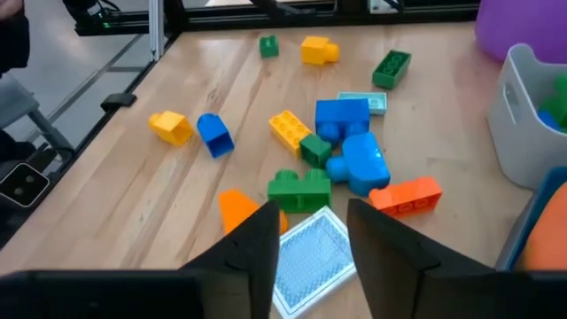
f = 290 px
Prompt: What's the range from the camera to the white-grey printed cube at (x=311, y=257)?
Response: Around 10.0 inches.

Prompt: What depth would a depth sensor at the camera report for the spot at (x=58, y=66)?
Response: Maybe 95.4 inches.

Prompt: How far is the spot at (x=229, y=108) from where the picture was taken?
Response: Close to 16.9 inches.

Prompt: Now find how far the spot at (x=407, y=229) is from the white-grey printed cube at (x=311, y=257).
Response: I'd say 7.4 inches.

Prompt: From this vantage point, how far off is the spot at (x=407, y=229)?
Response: 3.0 inches or so.

